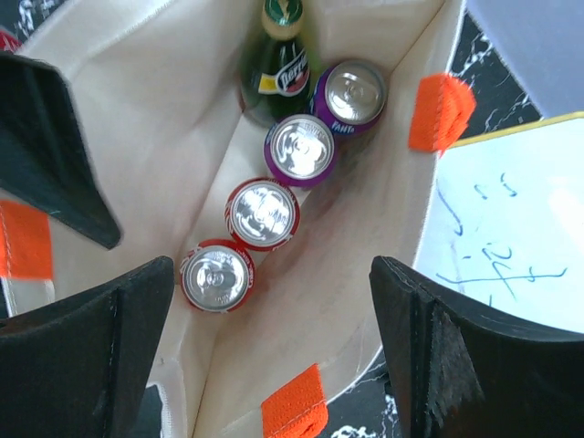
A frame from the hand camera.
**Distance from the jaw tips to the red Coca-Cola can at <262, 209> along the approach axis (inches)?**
approximately 4.7 in

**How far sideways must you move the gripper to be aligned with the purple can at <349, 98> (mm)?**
61 mm right

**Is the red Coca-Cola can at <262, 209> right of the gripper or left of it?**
left

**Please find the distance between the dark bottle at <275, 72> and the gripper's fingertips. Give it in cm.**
approximately 19.5 cm

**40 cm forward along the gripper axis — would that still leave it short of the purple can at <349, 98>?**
no

